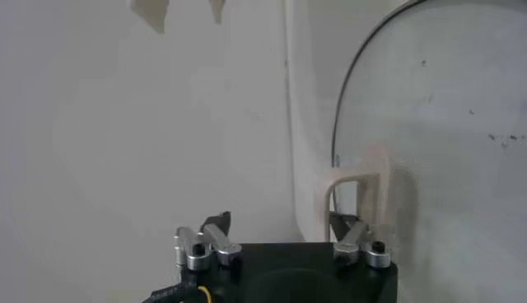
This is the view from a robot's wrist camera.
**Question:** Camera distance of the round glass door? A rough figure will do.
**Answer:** 16 centimetres

